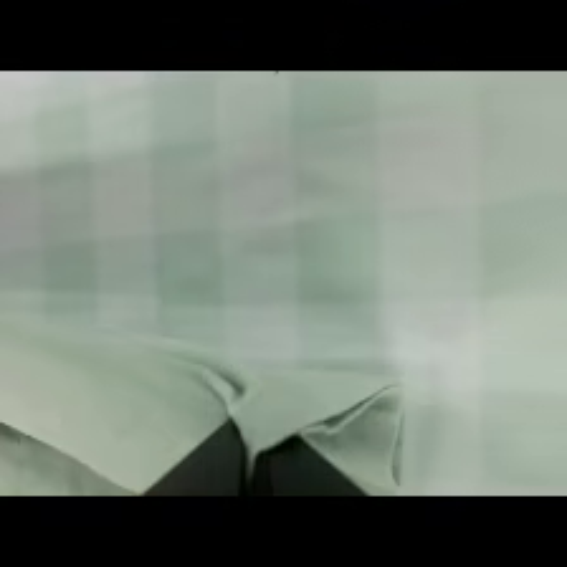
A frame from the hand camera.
1. What distance separates pixel <256, 206> from the camera? Use cm. No need to be exact. Leave out the unit.
28
2. Measure pixel <563, 315> to pixel <256, 206>, straight line. Use cm. No need to be exact. Leave out the unit.
14
3. Please estimate how far pixel <487, 254> lies from pixel <289, 216>. Use cm. No need to be exact. Leave out the unit.
9
4. For this image, is the camera closer to pixel <563, 315> or not, when compared with pixel <292, 234>? Yes or no?
Yes
5. What is the distance between the camera and pixel <289, 216>? Use cm. No need to be exact. Leave out the unit.
28
6. camera to pixel <380, 256> distance pls
Use cm. No need to be exact. Leave out the unit.
26
7. How far is pixel <292, 234> located from pixel <380, 256>? Use cm. No need to be exact. Leave out the unit.
4
8. Is it the case that pixel <487, 254> lies farther from the camera than pixel <279, 282>? Yes or no?
No
